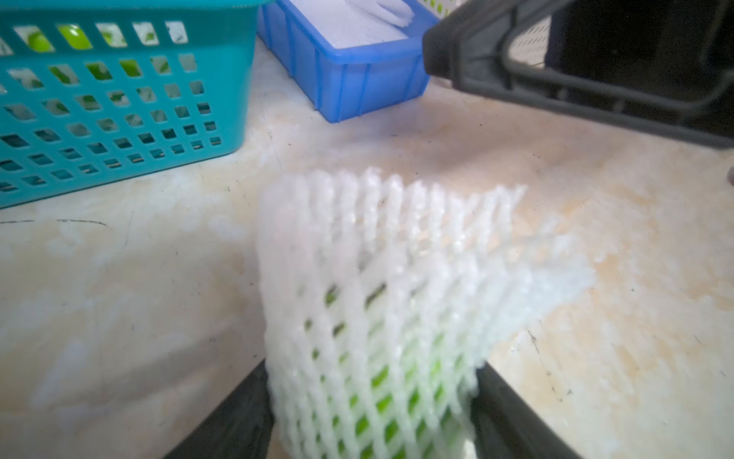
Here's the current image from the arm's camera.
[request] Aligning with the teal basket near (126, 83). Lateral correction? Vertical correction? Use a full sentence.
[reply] The offset is 0.104 metres to the left and 0.089 metres up.
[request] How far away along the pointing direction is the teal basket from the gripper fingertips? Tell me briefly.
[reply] Approx. 0.061 metres.
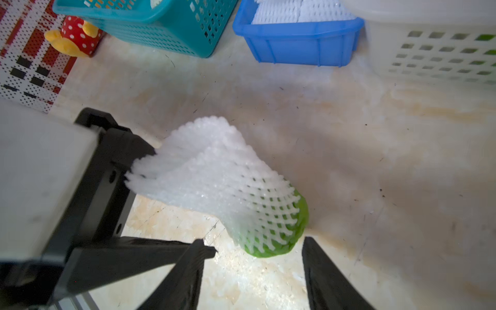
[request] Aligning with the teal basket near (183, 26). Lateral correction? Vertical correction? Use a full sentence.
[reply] The offset is 0.086 metres to the left and 0.123 metres up.
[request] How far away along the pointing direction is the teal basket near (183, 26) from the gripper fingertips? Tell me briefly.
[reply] Approx. 0.199 metres.
